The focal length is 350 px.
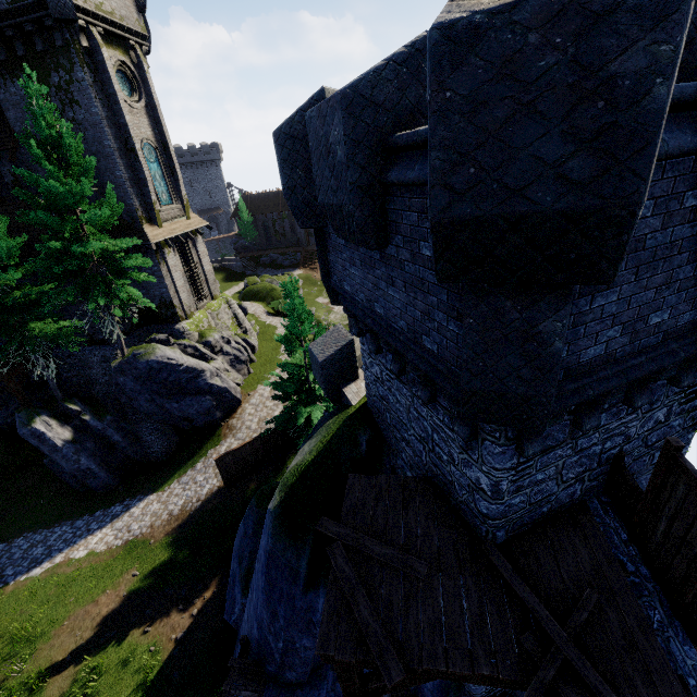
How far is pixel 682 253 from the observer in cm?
349

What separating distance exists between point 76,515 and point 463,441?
25.7 meters

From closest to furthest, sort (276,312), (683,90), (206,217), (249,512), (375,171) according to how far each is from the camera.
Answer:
(683,90), (375,171), (249,512), (276,312), (206,217)

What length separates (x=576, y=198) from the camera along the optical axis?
233cm

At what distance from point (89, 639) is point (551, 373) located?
2152cm

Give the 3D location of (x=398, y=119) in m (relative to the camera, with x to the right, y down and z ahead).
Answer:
(0.60, -2.75, 4.19)

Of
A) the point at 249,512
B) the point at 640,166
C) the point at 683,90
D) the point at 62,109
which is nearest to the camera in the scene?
the point at 640,166

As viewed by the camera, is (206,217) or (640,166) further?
(206,217)

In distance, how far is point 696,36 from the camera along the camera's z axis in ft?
10.3

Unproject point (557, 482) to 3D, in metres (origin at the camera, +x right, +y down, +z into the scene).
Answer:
(3.27, 2.11, 5.46)

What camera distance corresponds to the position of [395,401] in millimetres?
7555

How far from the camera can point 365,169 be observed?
4277 millimetres

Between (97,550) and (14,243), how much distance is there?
16.3 metres

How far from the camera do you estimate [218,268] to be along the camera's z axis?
188 ft

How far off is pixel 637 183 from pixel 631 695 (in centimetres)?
537

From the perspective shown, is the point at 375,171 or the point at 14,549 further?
the point at 14,549

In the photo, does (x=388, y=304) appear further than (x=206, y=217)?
No

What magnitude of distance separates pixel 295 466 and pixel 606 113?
28.8 ft

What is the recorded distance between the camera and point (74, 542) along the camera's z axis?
19.5 metres

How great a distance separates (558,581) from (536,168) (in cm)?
553

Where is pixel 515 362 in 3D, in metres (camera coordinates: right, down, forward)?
(1.64, 0.13, 3.42)

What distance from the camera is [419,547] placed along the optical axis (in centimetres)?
572

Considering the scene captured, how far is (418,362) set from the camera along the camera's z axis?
5.08 m
